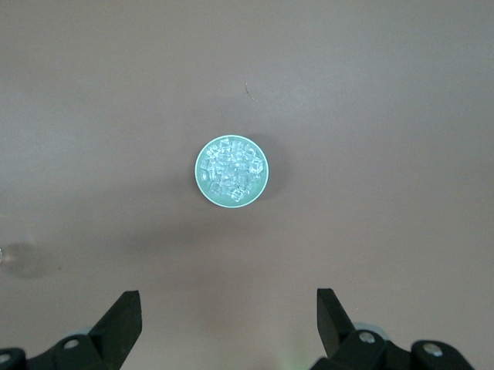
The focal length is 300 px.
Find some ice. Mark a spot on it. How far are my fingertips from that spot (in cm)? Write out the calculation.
Where the fingertips would meet: at (229, 294), depth ≈ 16.4 cm
Ice: at (232, 170), depth ≈ 56.6 cm
Ahead = object depth - fingertip depth = 56.6 - 16.4 = 40.2 cm
Right of the fingertips ≈ -2.0 cm
Down from the fingertips ≈ -8.9 cm
Distance = √(ahead² + right² + down²) = √(40.2² + (-2.0)² + (-8.9)²) = 41.2 cm
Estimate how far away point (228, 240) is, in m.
0.626
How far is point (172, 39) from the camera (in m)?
0.556
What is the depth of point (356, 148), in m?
0.587
